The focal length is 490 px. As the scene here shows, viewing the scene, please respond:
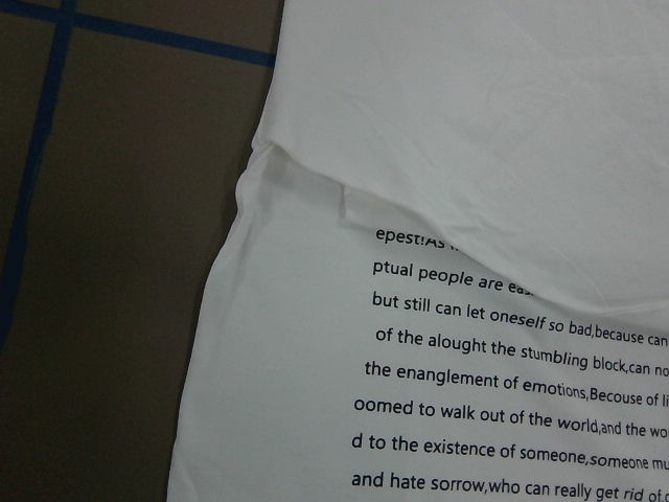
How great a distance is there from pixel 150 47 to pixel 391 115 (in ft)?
0.542

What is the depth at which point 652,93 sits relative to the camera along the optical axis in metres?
0.404

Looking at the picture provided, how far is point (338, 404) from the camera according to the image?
0.988 feet

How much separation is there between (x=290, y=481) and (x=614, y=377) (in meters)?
0.244

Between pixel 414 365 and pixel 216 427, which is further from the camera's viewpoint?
pixel 414 365

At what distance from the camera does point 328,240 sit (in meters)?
0.318

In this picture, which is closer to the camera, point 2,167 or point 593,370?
point 2,167

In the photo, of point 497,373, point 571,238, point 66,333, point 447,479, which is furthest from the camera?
point 571,238

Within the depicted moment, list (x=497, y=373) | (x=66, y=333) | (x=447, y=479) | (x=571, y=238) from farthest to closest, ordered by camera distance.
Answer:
1. (x=571, y=238)
2. (x=497, y=373)
3. (x=447, y=479)
4. (x=66, y=333)

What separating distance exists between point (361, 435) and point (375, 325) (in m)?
0.068

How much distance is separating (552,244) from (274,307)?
21.0cm

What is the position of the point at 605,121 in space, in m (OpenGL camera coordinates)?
(0.217, 0.106, -0.388)

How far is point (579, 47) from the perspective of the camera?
0.394 m

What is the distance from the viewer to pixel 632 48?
1.335ft

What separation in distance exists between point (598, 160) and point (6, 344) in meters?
0.423

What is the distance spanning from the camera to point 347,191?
0.326 meters

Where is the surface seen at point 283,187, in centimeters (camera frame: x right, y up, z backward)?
(-3.3, 4.3, -31.6)

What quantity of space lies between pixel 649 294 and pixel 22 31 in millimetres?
469

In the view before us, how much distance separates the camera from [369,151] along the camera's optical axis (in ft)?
1.096

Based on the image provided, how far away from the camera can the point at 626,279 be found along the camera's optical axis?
369 mm

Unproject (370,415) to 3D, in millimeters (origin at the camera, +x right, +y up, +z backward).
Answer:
(22, -101, -305)

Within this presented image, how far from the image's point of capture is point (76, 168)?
0.954ft

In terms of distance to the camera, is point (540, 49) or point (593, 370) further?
point (540, 49)
